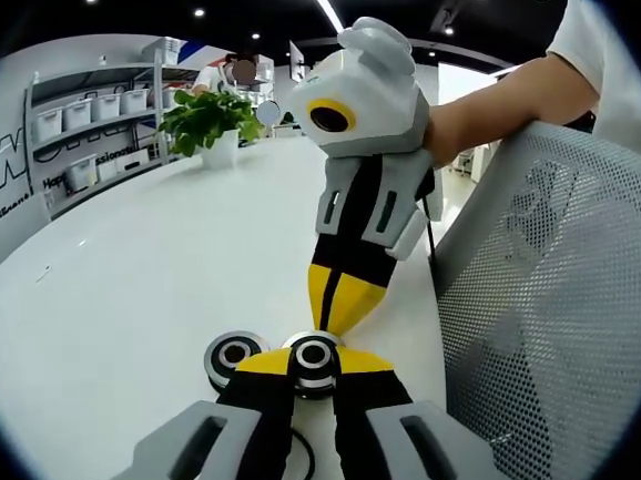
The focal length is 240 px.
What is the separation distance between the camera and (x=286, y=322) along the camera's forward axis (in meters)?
0.170

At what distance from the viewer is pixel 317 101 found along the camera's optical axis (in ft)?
0.362

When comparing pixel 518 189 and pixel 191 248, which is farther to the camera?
pixel 191 248

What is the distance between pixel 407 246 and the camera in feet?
0.419

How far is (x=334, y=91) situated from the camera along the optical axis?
10.2 cm

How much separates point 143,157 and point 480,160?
5224mm

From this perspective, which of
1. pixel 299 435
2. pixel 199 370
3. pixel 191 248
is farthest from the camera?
pixel 191 248

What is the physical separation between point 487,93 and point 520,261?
15.7 cm

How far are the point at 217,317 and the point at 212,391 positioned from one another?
0.220ft

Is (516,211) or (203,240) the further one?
(203,240)

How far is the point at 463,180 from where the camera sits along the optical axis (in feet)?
12.949

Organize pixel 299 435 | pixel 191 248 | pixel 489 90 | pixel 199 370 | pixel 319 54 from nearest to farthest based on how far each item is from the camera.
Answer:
1. pixel 299 435
2. pixel 199 370
3. pixel 489 90
4. pixel 191 248
5. pixel 319 54

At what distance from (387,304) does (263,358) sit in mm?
119

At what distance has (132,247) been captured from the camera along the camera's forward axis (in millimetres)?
268

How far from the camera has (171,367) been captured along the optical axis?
4.84 inches

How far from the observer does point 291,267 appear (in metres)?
0.232

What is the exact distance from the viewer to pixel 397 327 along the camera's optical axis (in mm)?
161

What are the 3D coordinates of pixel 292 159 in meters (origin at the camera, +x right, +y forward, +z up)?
(-0.101, 0.799, 0.288)

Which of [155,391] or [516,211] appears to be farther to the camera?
[516,211]

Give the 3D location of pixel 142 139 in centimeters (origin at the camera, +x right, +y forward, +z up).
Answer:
(-211.7, 200.6, 120.4)

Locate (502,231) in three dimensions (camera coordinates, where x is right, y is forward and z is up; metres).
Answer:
(0.162, 0.163, 0.009)

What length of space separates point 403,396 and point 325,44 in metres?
6.091

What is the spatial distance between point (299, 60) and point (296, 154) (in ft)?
4.996
